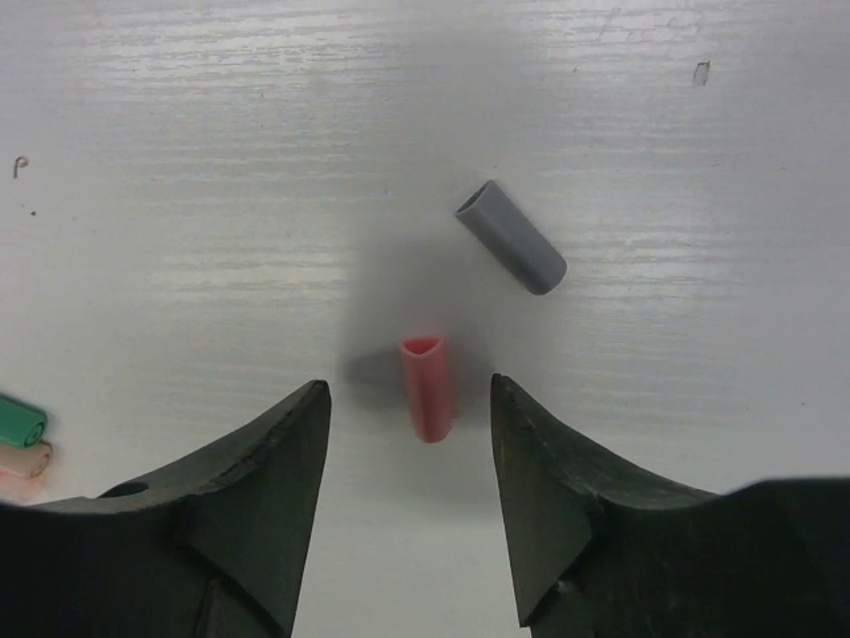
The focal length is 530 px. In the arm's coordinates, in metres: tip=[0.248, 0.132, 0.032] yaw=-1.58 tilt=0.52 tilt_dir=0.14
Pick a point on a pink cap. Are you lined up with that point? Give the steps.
Pink cap: at (429, 399)
Spot straight below the gripper: (410, 384)
Offset right in the image ~ 0.006 m
Offset up in the image ~ -0.005 m
Image right, in the arm's axes = (cos(yaw), sin(yaw)) = (cos(-1.58), sin(-1.58)) = (-0.009, -1.000)
Image up, in the arm's axes = (-sin(yaw), cos(yaw)) = (1.000, -0.009)
Move = offset right * image right + offset up * image up = 0.006 * (-0.009, -1.000) + (-0.005) * (1.000, -0.009) = (-0.005, -0.006) m
Target = tip + move = (0.248, 0.132) + (-0.005, -0.006) = (0.243, 0.126) m
Distance to move = sqrt((-0.005)**2 + (-0.006)**2) = 0.008 m
Lined up (within 0.02 m)? 0.008 < 0.02, so yes
